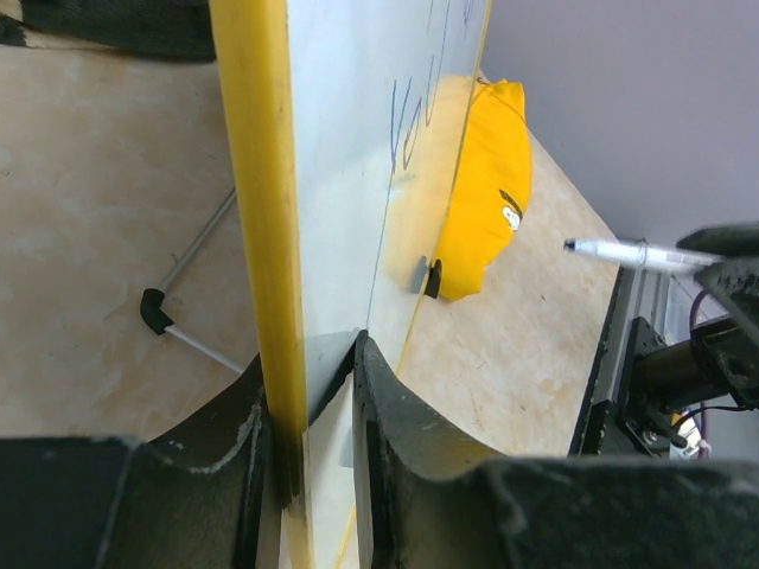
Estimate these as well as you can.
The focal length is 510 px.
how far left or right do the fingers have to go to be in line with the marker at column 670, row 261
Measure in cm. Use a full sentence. The lateral offset of the marker at column 670, row 261 from the gripper fingertips is 13.8 centimetres right.
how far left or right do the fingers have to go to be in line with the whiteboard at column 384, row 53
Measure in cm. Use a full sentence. The lateral offset of the whiteboard at column 384, row 53 from the gripper fingertips is 1.3 centimetres right.
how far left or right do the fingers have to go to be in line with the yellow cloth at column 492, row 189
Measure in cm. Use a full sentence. The lateral offset of the yellow cloth at column 492, row 189 from the gripper fingertips is 16.2 centimetres right.
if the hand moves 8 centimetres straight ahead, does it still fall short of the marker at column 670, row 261 Nope.
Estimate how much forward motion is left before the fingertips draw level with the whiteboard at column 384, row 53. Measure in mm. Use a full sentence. The gripper's remaining advance to be level with the whiteboard at column 384, row 53 is 18 millimetres.
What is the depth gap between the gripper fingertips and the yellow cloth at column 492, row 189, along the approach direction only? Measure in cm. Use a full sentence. The forward distance from the fingertips along the gripper's axis to the yellow cloth at column 492, row 189 is 29.5 centimetres.
